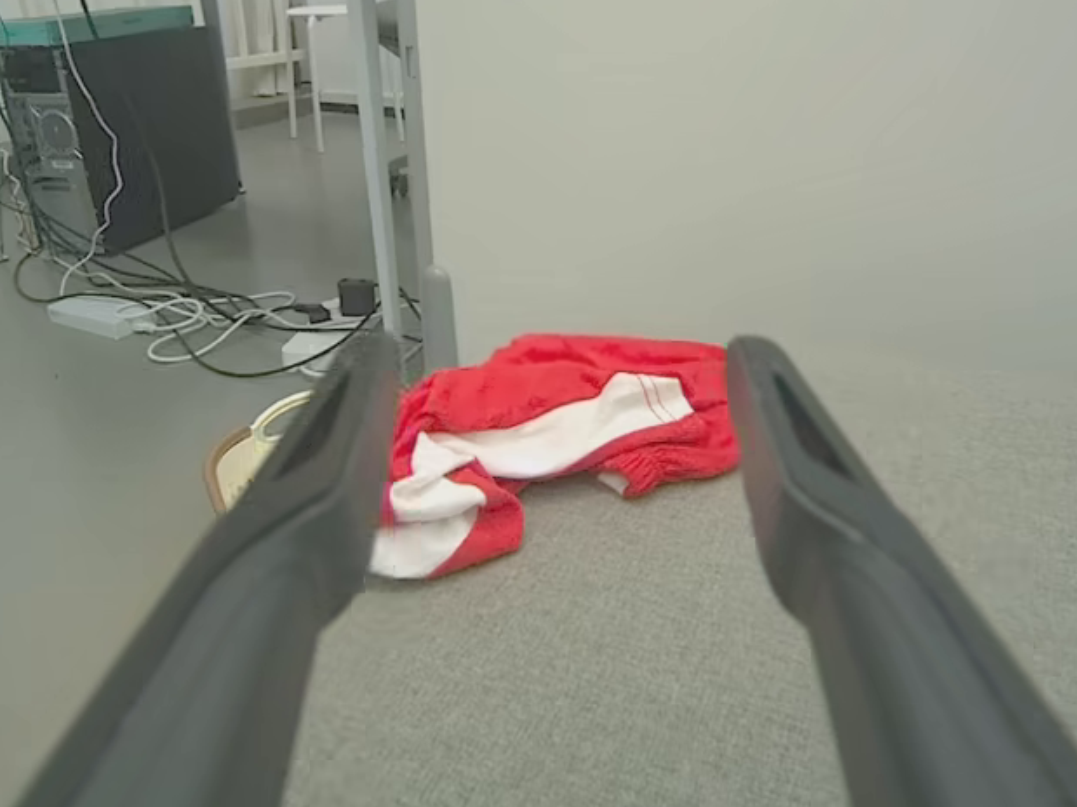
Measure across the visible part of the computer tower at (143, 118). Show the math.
Actual span ≈ 47.2 cm
Opposite edges: (10, 148), (226, 101)
Span in pixels = sqrt((226 - 10)^2 + (148 - 101)^2) = 221 px
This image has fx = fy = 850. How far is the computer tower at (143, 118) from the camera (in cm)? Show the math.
Depth = focal length * actual span / span in pixels = 850 * 47.2 / 221 = 181.5 cm
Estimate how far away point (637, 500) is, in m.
0.38
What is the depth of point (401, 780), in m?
0.26
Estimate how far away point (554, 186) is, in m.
0.94
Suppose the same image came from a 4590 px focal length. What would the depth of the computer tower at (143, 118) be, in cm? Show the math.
Depth = focal length * actual span / span in pixels = 4590 * 47.2 / 221 = 980.3 cm
